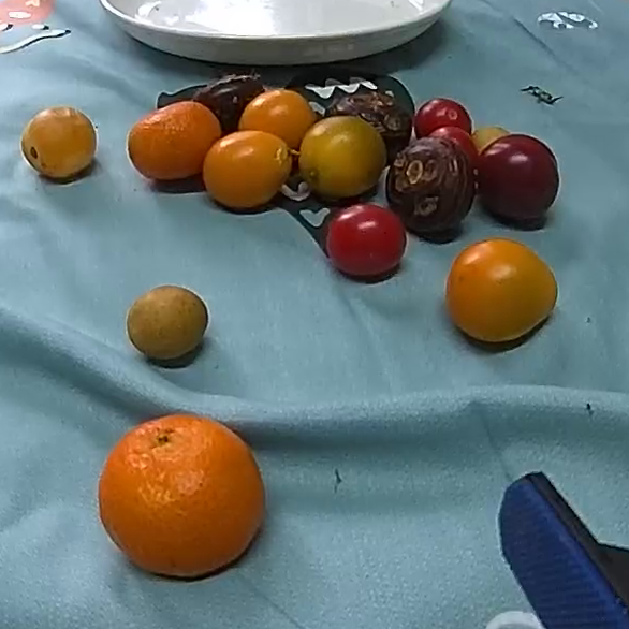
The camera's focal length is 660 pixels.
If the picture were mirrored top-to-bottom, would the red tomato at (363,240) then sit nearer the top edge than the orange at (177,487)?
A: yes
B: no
B
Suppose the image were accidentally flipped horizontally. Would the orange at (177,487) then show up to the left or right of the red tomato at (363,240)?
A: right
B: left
A
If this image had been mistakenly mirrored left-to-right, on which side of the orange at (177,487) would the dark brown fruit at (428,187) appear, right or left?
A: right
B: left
B
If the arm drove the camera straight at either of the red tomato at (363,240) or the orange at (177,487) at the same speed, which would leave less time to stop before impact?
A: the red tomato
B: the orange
B
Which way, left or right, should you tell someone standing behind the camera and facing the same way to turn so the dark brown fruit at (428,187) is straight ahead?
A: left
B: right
B
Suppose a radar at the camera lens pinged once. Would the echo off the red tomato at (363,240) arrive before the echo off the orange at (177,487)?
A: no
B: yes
A
